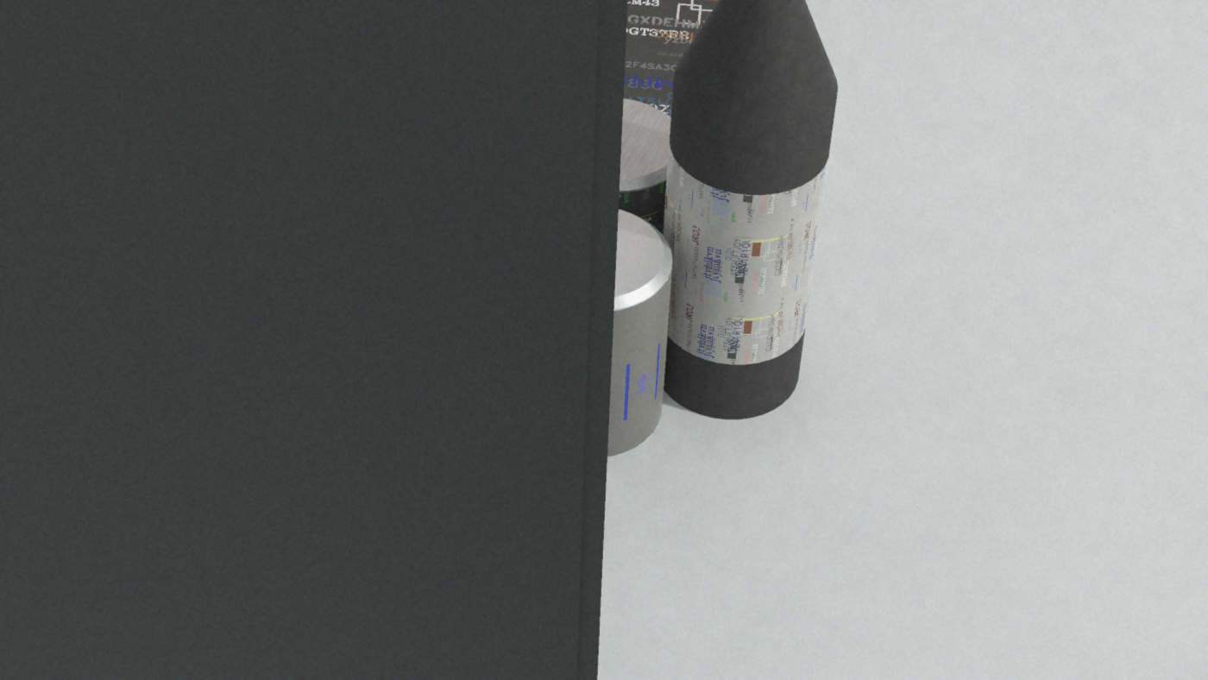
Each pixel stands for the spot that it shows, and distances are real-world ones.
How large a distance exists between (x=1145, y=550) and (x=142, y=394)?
644 mm

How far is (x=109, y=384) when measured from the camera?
45.2 cm

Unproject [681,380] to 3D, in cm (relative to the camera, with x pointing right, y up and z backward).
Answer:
(3.9, -2.1, -102.6)

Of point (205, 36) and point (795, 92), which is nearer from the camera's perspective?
point (205, 36)

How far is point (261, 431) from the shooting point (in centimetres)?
46.5

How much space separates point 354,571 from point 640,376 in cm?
48.1

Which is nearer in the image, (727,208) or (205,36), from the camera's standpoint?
(205,36)

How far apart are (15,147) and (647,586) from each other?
58.5 cm

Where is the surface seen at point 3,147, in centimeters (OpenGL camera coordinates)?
(-12.1, 3.9, -40.5)

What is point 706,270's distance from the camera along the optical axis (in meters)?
0.966

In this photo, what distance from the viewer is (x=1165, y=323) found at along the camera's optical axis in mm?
1093

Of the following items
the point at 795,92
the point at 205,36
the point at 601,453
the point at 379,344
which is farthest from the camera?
the point at 795,92

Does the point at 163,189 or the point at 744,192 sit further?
the point at 744,192

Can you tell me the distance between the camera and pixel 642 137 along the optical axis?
1.019 metres

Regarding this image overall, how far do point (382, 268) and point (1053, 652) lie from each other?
583 mm

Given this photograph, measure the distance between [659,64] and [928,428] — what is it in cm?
30.3

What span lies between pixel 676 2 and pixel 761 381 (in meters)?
0.331

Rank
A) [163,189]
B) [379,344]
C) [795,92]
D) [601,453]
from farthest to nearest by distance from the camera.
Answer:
[795,92]
[601,453]
[379,344]
[163,189]

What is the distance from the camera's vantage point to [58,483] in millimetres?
475

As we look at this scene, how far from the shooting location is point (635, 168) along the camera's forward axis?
1001 mm

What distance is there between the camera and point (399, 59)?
1.289 feet

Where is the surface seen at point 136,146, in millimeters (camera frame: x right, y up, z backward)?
(-94, 39, -406)

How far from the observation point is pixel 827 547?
3.189 feet
